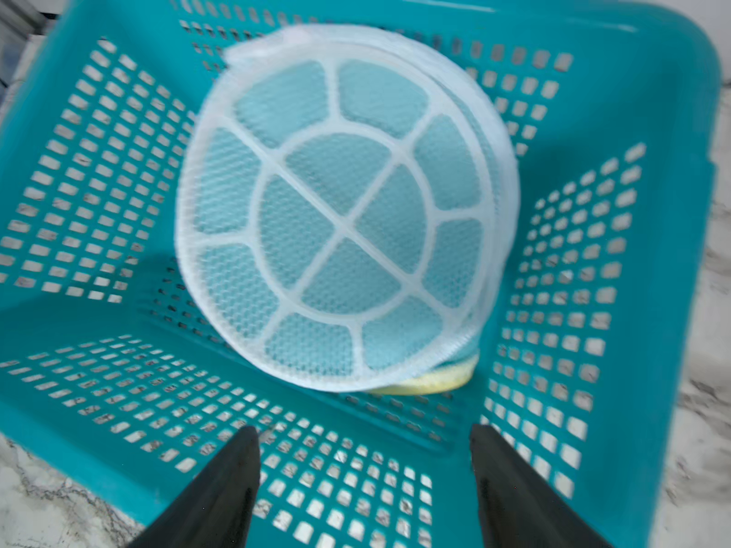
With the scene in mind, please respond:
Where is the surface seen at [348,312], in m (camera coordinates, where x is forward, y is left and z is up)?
(0.155, 0.009, -0.018)

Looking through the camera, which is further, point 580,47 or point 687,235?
point 580,47

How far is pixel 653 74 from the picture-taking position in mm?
143

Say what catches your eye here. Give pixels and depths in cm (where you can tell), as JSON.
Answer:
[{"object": "small light-turquoise mesh laundry bag", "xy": [343, 209]}, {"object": "rectangular teal slotted plastic basket", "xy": [59, 327], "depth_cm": 19.7}]

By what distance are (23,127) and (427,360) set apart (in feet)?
0.834

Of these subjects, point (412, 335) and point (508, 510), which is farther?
point (412, 335)

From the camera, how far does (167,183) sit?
0.247 m

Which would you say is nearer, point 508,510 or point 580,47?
point 508,510

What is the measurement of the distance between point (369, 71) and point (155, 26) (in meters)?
0.166

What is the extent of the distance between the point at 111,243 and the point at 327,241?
0.184 meters

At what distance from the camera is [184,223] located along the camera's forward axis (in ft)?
0.463

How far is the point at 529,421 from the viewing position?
16.0 centimetres

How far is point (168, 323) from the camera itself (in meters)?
0.246

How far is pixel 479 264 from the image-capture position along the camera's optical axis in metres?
0.163

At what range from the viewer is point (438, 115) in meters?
0.150

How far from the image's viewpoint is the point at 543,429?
15.2cm

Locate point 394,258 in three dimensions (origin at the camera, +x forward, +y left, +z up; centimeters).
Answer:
(16.0, -1.5, 0.7)

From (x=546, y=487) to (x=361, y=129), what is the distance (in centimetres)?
14.3
